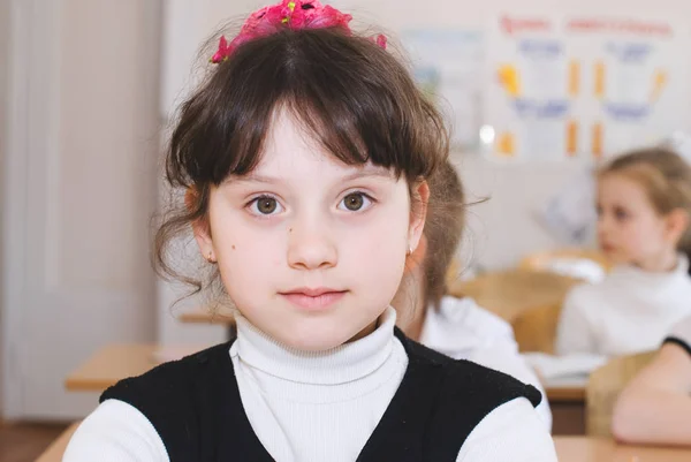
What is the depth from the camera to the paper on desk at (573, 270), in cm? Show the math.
Edges: (546, 260), (604, 275)
Real size across the view ≈ 27.5 cm
Size in pixels = √((604 − 546)² + (275 − 260)²) = 60 px
Focal length ≈ 1020 px
Distance from the camera = focal length × real size ÷ size in pixels = 1020 × 27.5 ÷ 60 = 467.5 cm
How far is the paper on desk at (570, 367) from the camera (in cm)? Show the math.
Edges: (524, 359), (607, 360)
Real size across the view ≈ 19.2 cm
Size in pixels = √((607 − 524)² + (360 − 359)²) = 83 px
Distance from the camera = focal length × real size ÷ size in pixels = 1020 × 19.2 ÷ 83 = 236.0 cm
